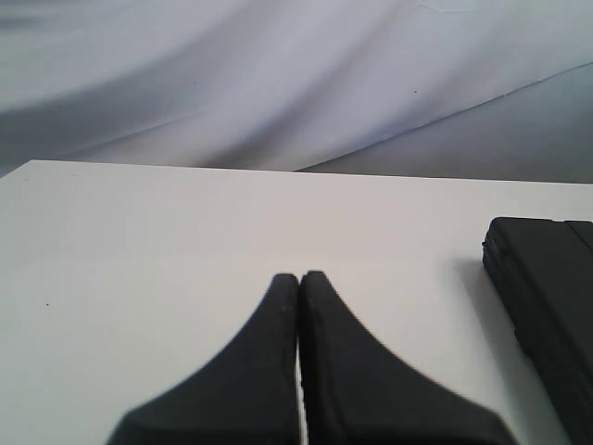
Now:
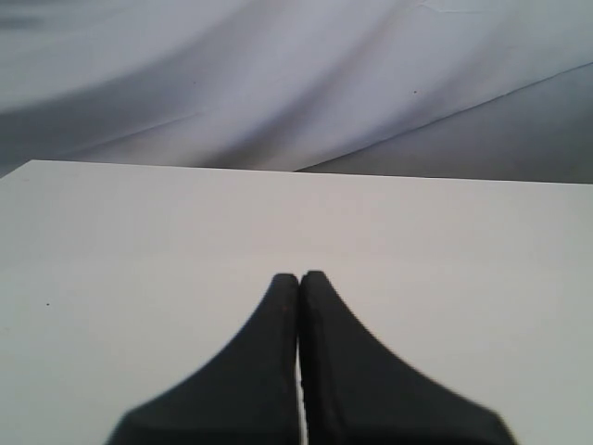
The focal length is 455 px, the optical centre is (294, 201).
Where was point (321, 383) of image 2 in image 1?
on the gripper
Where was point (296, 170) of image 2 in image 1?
[296, 170]
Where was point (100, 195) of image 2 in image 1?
[100, 194]
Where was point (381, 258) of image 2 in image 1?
[381, 257]
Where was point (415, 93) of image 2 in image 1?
[415, 92]
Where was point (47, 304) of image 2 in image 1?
[47, 304]
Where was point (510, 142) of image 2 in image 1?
[510, 142]
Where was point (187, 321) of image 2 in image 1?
[187, 320]
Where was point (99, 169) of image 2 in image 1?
[99, 169]
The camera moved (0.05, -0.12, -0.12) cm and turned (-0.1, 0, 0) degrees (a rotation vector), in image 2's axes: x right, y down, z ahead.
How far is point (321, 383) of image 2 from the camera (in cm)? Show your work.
In image 1: it moves with the camera, so can't triangulate
Depth ≈ 7.1 cm
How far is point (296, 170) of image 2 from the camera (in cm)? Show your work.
In image 1: (296, 170)
Lens distortion: small
Without the rotation = (296, 170) rotated by (0.1, 0, 0) degrees = (296, 169)
Shift in y = 169 − 170 = -1 px, too small to triangulate
Depth ≈ 98.0 cm
